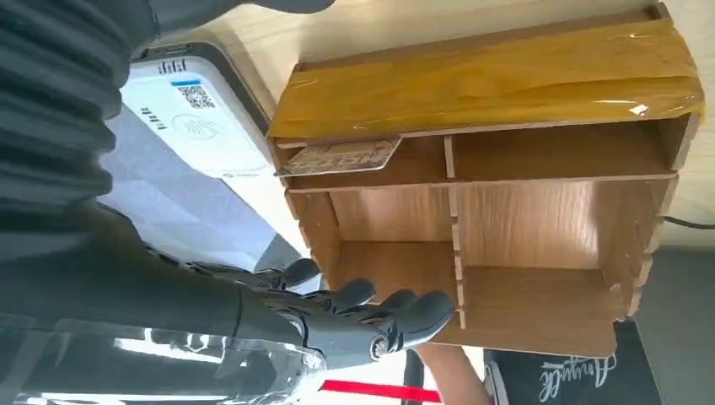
From the camera, how far is the spot at (643, 229)? Roughly is fine. Answer: 19 centimetres
From the camera, how far is the wooden box at (507, 253)? Roughly is fine. Answer: 27 centimetres
From the camera, how far is the spot at (249, 185)? Roughly is fine. Answer: 39 centimetres
From the camera, how far is the spot at (588, 114)? Roughly is fine. Answer: 15 centimetres
From the camera, how far is the spot at (395, 198)? Roughly is fine. Answer: 26 centimetres
From the camera, how far is the spot at (411, 74)? Roughly is fine. Answer: 20 centimetres
